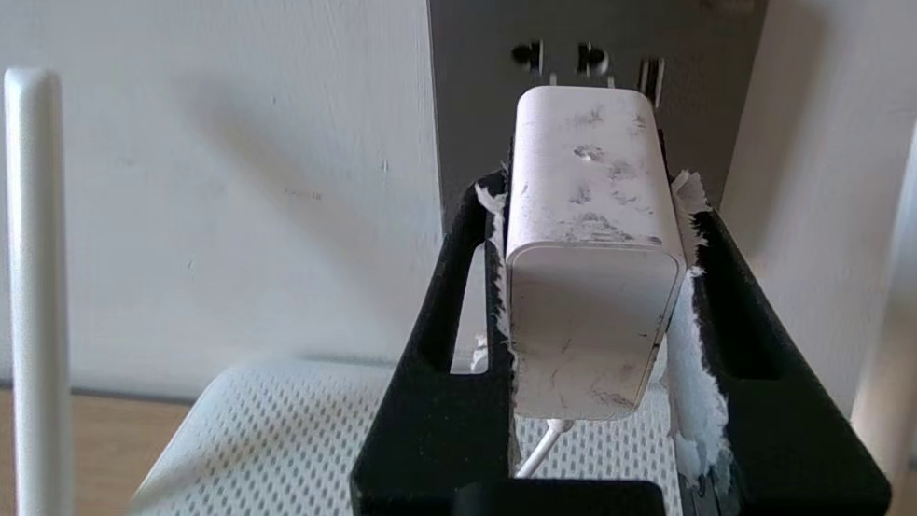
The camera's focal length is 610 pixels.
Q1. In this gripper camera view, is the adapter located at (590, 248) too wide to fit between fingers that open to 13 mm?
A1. Yes.

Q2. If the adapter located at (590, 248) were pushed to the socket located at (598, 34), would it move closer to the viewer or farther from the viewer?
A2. farther

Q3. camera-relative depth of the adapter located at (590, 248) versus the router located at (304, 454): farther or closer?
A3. closer

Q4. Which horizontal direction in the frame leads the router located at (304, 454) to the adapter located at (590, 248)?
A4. right

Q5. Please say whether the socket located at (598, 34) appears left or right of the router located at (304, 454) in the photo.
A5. right

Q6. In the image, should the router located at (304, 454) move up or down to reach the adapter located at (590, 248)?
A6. up

